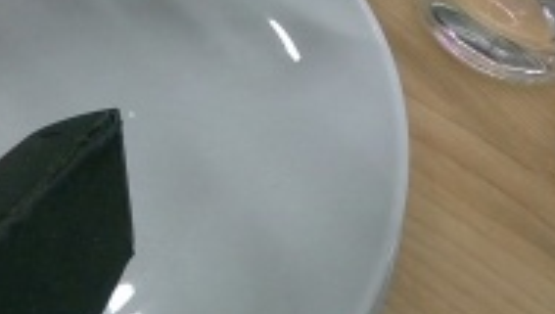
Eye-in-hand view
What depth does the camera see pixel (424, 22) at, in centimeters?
20.9
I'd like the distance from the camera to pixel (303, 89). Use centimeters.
16.6
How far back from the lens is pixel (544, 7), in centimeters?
17.8
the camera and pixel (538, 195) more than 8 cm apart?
Yes
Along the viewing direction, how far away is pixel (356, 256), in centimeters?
13.2
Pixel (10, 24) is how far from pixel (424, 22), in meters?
0.125
